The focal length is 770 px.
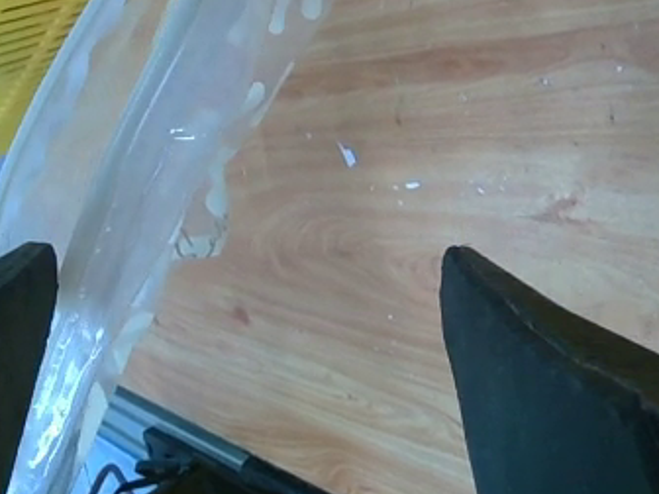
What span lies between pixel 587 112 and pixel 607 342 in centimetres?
19.9

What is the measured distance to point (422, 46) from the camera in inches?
12.73

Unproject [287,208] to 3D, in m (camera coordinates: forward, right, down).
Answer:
(0.436, -0.024, -0.022)

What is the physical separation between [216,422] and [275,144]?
26.6 cm

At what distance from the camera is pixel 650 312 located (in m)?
0.29

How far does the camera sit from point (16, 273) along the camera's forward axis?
12.6cm

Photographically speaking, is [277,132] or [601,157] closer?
[601,157]

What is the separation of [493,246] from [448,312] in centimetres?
19.5

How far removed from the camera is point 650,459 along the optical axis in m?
0.07

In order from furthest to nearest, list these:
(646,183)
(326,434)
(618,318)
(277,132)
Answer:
(326,434) > (277,132) > (618,318) > (646,183)

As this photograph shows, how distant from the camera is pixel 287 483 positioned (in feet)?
1.80

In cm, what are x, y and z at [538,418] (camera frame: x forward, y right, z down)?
(10.0, 2.6, 2.1)

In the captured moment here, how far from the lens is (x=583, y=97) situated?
280mm

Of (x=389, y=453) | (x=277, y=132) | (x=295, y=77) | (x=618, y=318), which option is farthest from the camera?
(x=389, y=453)

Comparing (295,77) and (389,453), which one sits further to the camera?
(389,453)

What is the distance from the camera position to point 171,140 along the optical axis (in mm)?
179

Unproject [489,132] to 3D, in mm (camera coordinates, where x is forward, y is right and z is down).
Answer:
(316, 65, -48)

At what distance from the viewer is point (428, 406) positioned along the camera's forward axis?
40.7 cm

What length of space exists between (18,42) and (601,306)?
33.2cm

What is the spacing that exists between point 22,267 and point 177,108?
6.1cm

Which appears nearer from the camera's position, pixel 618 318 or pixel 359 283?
pixel 618 318

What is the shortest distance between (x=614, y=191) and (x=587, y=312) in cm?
5.5

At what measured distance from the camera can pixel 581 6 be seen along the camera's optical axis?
0.27m
